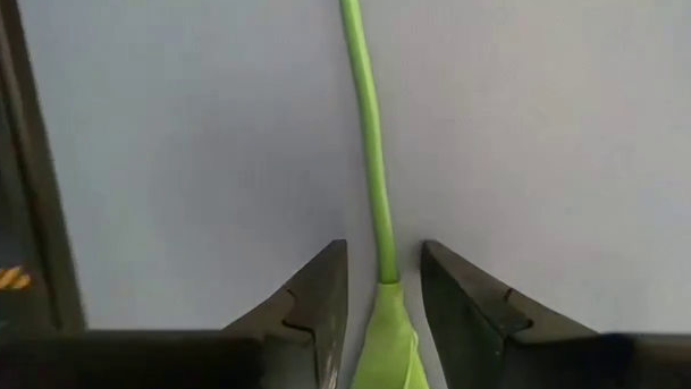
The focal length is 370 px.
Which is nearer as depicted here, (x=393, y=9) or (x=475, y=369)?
(x=475, y=369)

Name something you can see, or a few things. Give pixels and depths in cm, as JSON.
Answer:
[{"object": "red artificial tulip", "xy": [372, 159], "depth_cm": 10.8}]

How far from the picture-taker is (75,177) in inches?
4.86

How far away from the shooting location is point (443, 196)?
10.8 centimetres

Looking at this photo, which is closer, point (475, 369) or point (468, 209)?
point (475, 369)

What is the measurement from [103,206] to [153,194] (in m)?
0.02

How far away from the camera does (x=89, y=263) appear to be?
0.13 m

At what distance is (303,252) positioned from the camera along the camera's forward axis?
0.383 feet

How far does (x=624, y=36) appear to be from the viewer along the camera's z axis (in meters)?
0.10

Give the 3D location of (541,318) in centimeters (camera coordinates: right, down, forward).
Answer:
(3.3, 2.1, 6.1)

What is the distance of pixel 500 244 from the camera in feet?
0.35

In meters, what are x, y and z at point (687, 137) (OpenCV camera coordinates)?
(0.092, -0.015, 0.096)

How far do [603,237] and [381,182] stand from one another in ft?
0.21

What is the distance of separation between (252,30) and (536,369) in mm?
107

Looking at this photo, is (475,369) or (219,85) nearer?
(475,369)

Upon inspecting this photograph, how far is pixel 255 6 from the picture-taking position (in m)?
0.11

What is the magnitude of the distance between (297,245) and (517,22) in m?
0.09

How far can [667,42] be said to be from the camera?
9.4 centimetres
